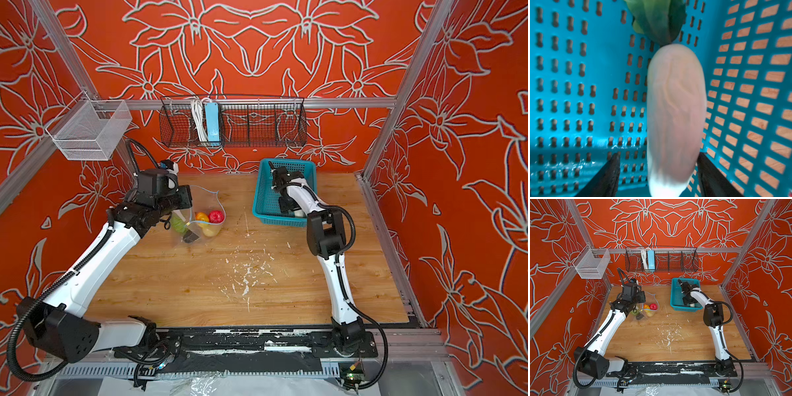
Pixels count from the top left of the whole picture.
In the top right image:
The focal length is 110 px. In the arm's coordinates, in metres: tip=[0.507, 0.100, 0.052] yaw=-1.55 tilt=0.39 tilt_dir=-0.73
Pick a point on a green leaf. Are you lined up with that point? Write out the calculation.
Green leaf: at (658, 20)
Where the gripper would land: (657, 158)
Gap right in the image ≈ 0.002 m
Gap up in the image ≈ 0.102 m
Image right, in the arm's axes = (cos(yaw), sin(yaw)) = (cos(-1.55), sin(-1.55)) = (0.021, -1.000)
Image up, in the arm's axes = (-sin(yaw), cos(yaw)) = (1.000, 0.021)
Move = gap right × image right + gap up × image up = 0.002 × (0.021, -1.000) + 0.102 × (1.000, 0.021) = (0.102, 0.000) m
Target = tip + move = (0.507, 0.100) + (0.102, 0.000) = (0.609, 0.100) m
Distance to move = √(0.102² + 0.000²) = 0.102 m
Lined up (within 0.02 m)? 0.102 ≥ 0.02, so no
